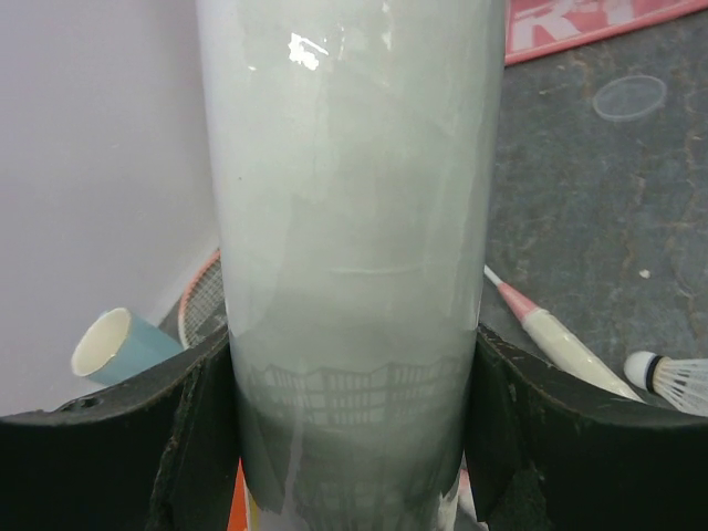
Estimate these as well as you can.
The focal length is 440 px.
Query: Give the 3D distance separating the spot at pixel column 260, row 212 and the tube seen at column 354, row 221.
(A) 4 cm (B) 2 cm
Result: B
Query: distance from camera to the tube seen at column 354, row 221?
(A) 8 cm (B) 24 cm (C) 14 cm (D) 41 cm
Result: A
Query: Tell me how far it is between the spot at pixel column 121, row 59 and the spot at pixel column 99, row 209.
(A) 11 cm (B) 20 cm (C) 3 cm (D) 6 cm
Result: B
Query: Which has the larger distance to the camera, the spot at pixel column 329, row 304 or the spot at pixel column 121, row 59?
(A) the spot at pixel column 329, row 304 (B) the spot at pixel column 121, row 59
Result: B
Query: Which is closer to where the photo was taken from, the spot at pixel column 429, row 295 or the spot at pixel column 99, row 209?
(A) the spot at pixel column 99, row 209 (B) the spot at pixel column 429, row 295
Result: B
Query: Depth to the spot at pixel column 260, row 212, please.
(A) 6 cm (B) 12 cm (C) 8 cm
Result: C
